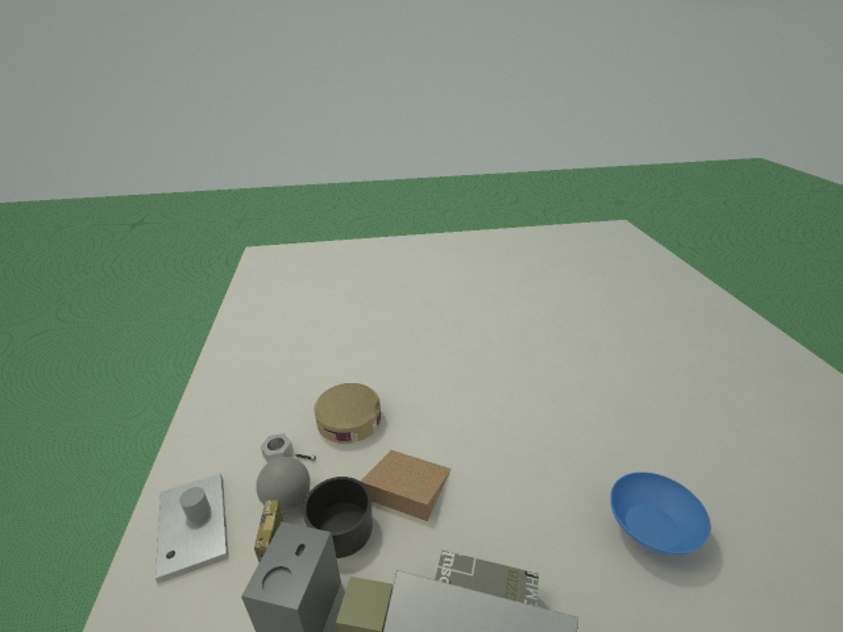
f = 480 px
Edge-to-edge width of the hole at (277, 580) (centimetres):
2.4
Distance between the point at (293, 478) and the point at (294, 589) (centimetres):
13.8
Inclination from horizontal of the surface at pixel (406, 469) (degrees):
20
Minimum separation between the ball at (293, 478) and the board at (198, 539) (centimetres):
4.1
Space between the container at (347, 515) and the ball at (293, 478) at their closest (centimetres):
1.1
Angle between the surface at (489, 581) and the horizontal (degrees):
0
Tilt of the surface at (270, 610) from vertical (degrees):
1
